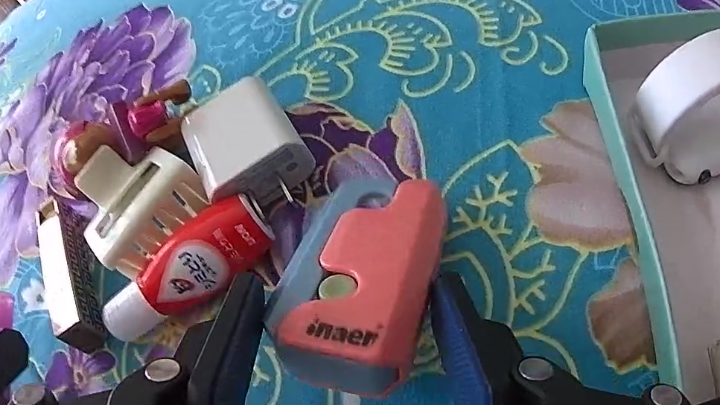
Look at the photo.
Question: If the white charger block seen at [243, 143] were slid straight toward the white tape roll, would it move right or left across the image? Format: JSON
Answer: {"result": "right"}

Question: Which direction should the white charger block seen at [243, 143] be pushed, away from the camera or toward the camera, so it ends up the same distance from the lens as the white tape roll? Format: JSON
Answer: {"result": "toward the camera"}

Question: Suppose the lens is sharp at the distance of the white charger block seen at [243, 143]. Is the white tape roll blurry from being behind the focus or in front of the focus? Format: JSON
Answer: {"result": "in front of the focus"}

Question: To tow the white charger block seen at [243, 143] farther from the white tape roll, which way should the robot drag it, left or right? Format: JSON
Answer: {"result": "left"}

